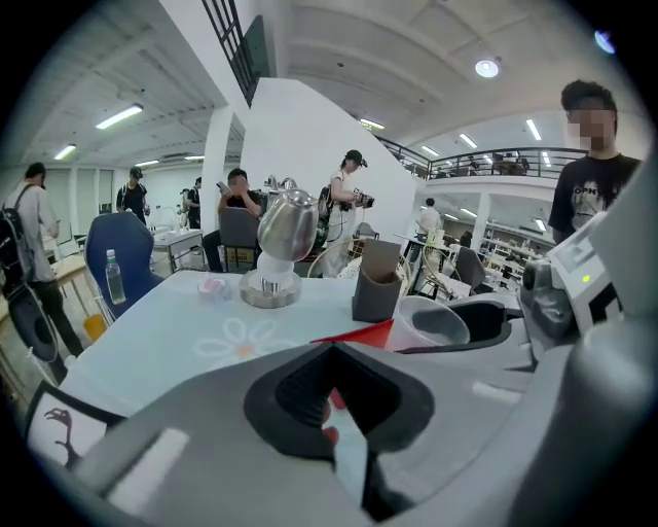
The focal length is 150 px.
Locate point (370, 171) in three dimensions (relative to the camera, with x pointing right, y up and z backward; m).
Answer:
(0.831, 1.948, -2.886)

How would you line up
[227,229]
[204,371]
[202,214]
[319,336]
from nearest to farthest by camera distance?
1. [204,371]
2. [319,336]
3. [227,229]
4. [202,214]

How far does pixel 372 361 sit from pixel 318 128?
3539mm

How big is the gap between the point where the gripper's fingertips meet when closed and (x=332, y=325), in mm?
186

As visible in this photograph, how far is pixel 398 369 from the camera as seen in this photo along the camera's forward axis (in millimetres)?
60

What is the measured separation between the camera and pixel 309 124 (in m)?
2.332

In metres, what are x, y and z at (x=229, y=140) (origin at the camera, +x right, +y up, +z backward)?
(-2.502, 3.108, -2.846)

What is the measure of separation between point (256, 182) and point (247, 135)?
3.202 feet

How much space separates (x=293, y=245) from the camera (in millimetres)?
141

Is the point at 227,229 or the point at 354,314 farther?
the point at 227,229

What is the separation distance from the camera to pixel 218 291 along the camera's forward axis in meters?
0.287

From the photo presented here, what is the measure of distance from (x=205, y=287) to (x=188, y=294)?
2.61 inches

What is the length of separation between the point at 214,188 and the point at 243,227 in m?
1.107

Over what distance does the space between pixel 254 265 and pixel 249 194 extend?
736 mm

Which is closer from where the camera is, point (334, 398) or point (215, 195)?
point (334, 398)

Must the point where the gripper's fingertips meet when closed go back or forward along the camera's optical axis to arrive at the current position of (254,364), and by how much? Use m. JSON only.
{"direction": "back", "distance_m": 0.045}

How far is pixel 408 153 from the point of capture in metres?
4.116

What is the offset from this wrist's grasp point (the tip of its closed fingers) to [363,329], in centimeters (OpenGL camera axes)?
(5.1, -6.2, -15.4)

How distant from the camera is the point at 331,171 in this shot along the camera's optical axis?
272.3cm

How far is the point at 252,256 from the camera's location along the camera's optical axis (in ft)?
6.916

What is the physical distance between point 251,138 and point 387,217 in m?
3.198

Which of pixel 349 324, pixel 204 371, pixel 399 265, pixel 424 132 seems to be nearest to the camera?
pixel 204 371

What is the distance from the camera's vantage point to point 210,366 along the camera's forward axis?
0.155 metres

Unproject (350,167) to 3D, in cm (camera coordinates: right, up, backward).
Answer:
(20.7, 103.5, -147.6)

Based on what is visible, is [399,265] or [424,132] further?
[424,132]

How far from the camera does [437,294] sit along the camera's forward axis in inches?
76.45

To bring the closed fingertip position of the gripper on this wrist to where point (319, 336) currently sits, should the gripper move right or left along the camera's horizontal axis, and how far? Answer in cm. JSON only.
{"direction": "left", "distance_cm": 2.7}
